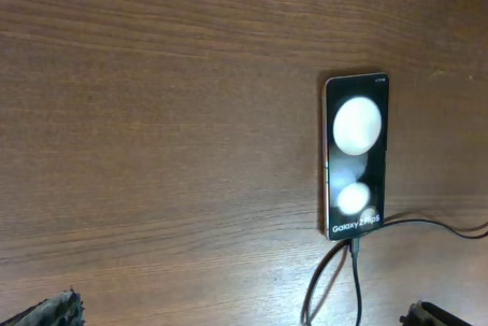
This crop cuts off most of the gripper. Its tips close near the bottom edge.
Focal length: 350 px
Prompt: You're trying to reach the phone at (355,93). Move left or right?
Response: right

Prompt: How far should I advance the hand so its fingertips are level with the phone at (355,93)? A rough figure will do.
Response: 10 in

